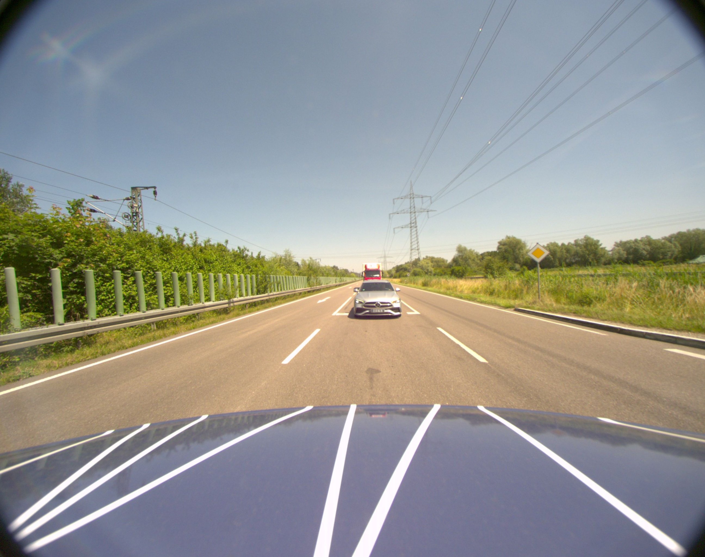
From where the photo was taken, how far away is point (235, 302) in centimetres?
1175

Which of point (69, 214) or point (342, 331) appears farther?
point (69, 214)

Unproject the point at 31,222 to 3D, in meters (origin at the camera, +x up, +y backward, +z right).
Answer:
(1.79, -7.58, -9.85)

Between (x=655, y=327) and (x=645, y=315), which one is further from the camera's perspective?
(x=645, y=315)

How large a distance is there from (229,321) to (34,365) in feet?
17.8

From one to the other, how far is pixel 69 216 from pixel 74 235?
4.63 ft

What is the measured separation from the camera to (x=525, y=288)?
14.6 m

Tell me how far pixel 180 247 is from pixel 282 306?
6.42 meters

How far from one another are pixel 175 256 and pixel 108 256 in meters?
3.51

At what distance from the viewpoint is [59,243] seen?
7972mm

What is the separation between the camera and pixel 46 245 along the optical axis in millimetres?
7504

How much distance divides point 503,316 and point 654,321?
390 centimetres

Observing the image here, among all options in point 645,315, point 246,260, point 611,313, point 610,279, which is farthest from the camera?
point 246,260

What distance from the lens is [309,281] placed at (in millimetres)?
27535

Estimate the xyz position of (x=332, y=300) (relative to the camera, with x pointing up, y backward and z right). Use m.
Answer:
(-1.45, -18.55, -1.61)

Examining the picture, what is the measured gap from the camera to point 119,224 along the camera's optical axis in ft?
57.5

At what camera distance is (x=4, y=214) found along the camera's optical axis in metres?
7.07

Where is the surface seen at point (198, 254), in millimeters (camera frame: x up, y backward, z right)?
(1496, -14123, -8847)

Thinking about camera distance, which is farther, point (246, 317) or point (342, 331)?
point (246, 317)

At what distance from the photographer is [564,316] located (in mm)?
8379

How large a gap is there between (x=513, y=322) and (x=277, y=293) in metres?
14.5

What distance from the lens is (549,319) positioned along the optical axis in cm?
844

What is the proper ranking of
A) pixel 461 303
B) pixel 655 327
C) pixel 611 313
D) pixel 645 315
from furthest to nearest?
pixel 461 303 → pixel 611 313 → pixel 645 315 → pixel 655 327
